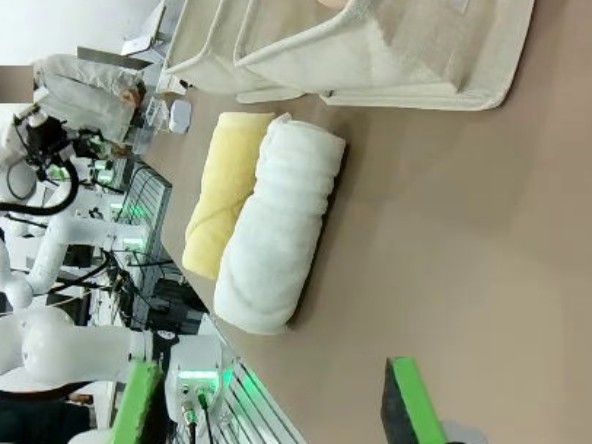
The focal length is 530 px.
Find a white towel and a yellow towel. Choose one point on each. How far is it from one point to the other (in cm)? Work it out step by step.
White towel: pixel (267, 261), depth ≈ 49.3 cm
Yellow towel: pixel (228, 181), depth ≈ 64.8 cm
Difference in the image plane ≈ 11.0 cm
Depth difference = 64.8 - 49.3 = 15.5 cm
Straight-line distance = √(difference in the image plane² + depth difference²) = √(11.0² + 15.5²) = 19.0 cm
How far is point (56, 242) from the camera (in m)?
1.919
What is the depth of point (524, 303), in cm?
29.1
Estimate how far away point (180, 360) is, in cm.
100.9
